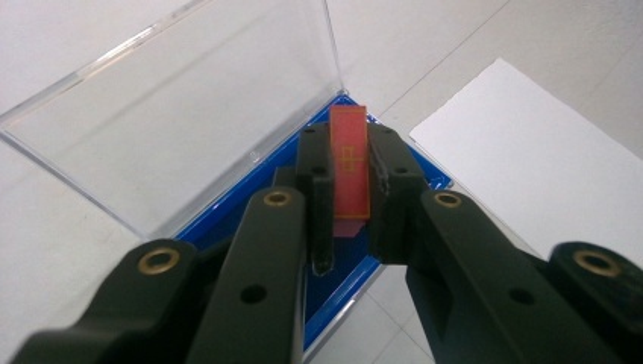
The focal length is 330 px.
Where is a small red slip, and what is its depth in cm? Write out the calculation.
Pixel: (349, 138)
Opposite edges: (348, 106), (351, 218)
Size in the image = sqrt((351 - 348)^2 + (218 - 106)^2) = 112 px
Actual size ≈ 3.7 cm
Distance = focal length * actual size / size in the image = 330 * 3.7 / 112 = 10.9 cm
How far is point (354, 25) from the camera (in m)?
0.244
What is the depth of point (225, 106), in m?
0.202
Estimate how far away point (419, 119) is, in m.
0.215
